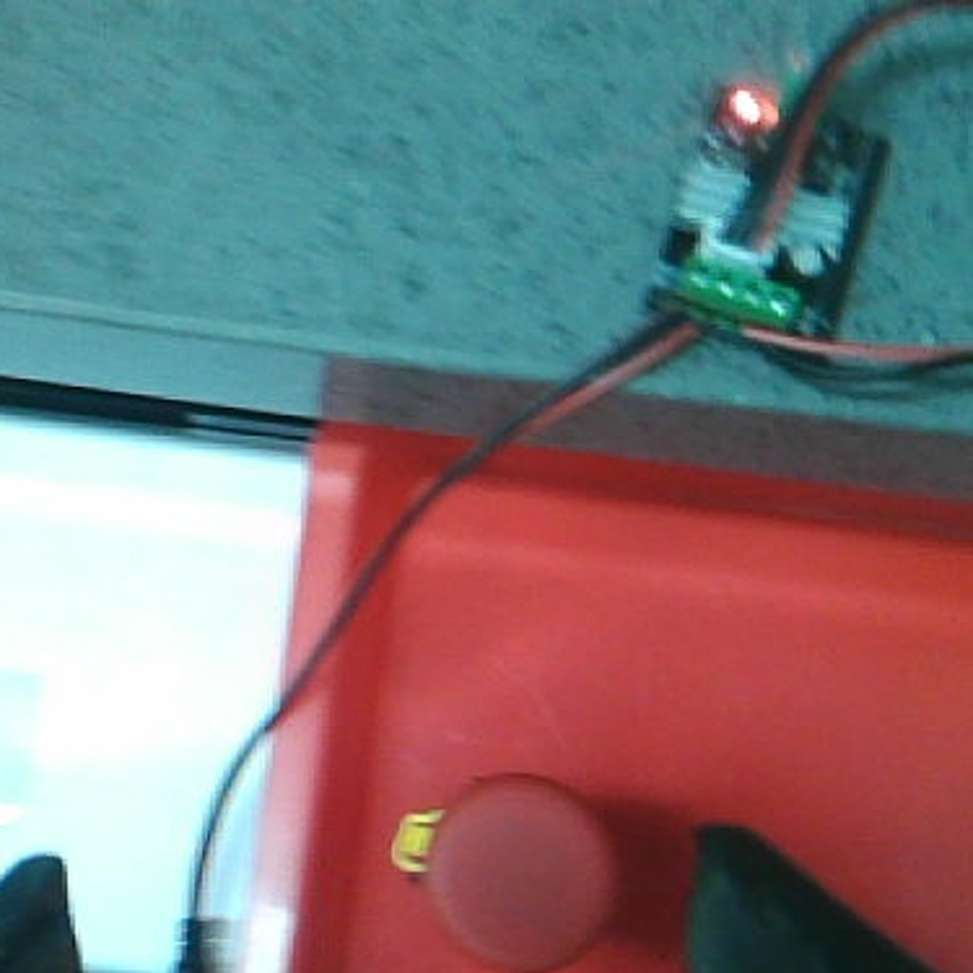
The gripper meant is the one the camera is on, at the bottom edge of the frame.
Which is closer to the gripper's fingertips, the red button at (522, 870) or the red tray at (797, 704)?
It would be the red button.

Which is closer to the gripper's fingertips, the small circuit board at (769, 224) or the grey stone ledge at (68, 131)?
It would be the small circuit board.

